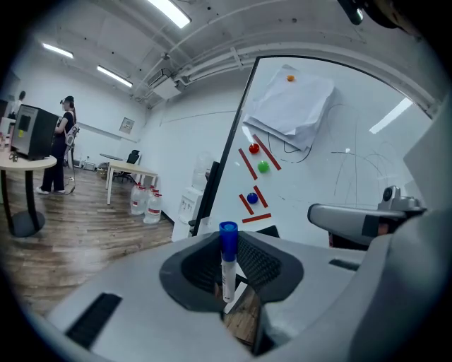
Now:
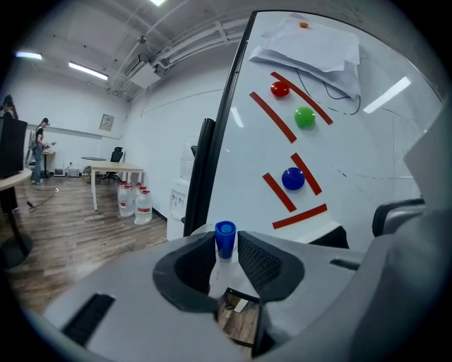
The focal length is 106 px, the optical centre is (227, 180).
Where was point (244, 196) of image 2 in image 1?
[229, 204]
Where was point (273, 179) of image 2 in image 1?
[244, 197]
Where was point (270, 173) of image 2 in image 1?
[242, 194]
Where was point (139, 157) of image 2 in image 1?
[155, 162]
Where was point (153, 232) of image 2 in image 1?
[160, 232]
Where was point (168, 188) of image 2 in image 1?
[179, 194]
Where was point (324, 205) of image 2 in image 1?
[269, 213]
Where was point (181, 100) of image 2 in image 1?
[197, 116]
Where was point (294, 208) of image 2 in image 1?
[253, 213]
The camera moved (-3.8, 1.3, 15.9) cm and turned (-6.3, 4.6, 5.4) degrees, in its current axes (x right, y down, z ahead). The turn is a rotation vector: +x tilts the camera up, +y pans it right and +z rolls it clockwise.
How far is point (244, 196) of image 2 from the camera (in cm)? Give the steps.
In image 1: (229, 204)
Lens distortion: small
Without the rotation = (229, 204) rotated by (6.3, -4.6, -5.4) degrees = (222, 192)
Disparity in x = 222 - 244 = -22 px
Pixels from centre = 222 - 227 = -5 px
Depth = (focal length · move right - pixels from centre · move ahead) / disparity = (106 · (-3.8) - (-5) · 15.9) / (-22) = (-402.8 - (-79.5)) / (-22) = -323.3 / (-22) = 14.7 cm
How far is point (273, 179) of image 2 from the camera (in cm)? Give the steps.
In image 1: (244, 197)
Lens distortion: small
Without the rotation = (244, 197) rotated by (6.3, -4.6, -5.4) degrees = (236, 184)
Disparity in x = 236 - 273 = -37 px
Pixels from centre = 236 - 227 = 9 px
Depth = (focal length · move right - pixels from centre · move ahead) / disparity = (106 · (-3.8) - 9 · 15.9) / (-37) = (-402.8 - 143.1) / (-37) = -545.9 / (-37) = 14.8 cm
